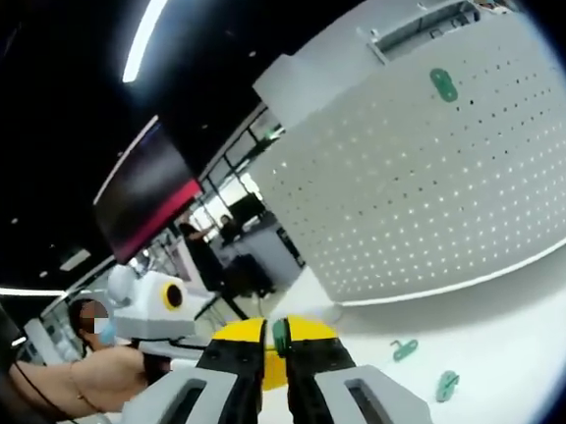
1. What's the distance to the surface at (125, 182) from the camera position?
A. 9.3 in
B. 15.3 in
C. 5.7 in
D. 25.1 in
D. 25.1 in
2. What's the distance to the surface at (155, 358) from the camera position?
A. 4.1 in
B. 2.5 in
A. 4.1 in
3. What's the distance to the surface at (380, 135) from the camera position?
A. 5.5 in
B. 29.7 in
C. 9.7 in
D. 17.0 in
C. 9.7 in
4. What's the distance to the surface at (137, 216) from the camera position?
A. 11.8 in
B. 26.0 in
B. 26.0 in
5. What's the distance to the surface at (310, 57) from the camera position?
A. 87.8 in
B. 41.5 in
A. 87.8 in
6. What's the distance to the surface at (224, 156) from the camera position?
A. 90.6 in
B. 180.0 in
B. 180.0 in
